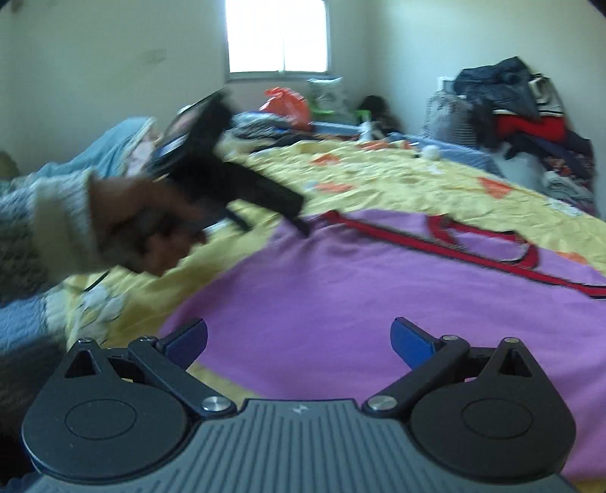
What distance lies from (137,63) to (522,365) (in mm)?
2292

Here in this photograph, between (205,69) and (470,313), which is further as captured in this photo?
(205,69)

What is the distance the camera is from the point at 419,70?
2.12 meters

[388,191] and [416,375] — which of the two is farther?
[388,191]

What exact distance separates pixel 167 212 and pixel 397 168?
52.3cm

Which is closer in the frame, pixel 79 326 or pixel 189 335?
pixel 189 335

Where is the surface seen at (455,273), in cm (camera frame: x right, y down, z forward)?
(15.8, 1.9, 25.6)

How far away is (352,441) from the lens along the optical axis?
0.05 metres

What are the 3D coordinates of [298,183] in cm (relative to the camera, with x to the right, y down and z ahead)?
(-0.3, -13.0, 50.6)

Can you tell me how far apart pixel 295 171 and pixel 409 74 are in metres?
2.54

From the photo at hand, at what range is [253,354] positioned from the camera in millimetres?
189

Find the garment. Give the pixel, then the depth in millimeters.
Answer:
(340, 288), 245 millimeters

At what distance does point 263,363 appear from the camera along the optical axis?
182 mm

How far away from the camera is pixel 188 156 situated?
21.0 centimetres

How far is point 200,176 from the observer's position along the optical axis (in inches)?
9.22

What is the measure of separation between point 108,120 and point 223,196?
1.99m

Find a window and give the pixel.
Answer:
(278,35)

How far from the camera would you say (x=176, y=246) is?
235mm

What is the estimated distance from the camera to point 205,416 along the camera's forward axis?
5.2cm
